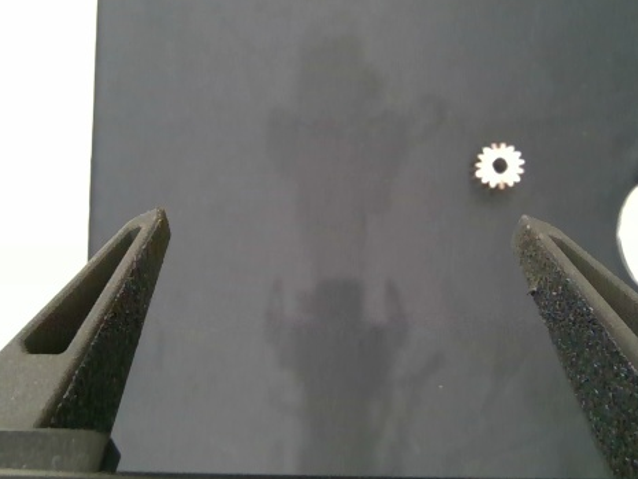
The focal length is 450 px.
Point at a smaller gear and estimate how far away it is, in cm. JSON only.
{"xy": [501, 164], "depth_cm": 40.5}
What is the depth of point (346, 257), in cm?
42.9
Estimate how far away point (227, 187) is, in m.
0.440
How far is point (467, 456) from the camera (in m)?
0.410
